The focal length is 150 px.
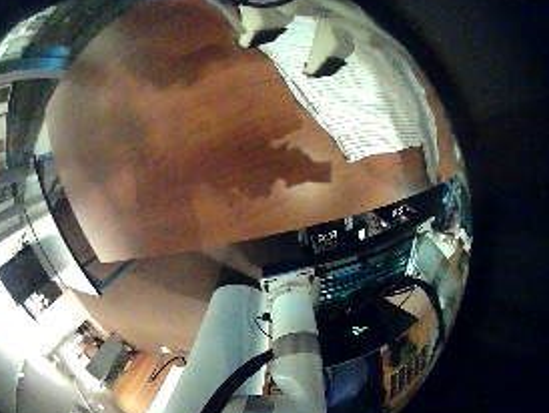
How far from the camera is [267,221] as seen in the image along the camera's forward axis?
0.803 ft

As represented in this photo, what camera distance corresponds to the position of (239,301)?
94.0 cm

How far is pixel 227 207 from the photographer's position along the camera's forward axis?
23.0 cm

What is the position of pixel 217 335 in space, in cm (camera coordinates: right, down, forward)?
(-25.7, 76.8, 65.5)

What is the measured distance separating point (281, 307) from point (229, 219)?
0.755 ft

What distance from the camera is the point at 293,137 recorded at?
21.3 centimetres

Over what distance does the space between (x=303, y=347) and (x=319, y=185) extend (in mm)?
268

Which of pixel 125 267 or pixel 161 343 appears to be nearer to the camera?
pixel 125 267

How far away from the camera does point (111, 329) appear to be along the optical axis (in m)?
1.662

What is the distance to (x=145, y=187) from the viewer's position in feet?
0.651

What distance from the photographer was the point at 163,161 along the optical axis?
193 millimetres

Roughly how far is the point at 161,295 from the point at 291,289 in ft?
5.726

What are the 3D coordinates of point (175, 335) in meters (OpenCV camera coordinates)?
(-1.372, 2.155, 1.517)

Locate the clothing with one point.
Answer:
(355, 89)

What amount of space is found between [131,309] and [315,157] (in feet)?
9.899

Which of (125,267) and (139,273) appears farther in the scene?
(139,273)

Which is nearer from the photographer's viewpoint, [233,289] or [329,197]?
[329,197]

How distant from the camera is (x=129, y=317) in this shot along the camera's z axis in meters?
1.368
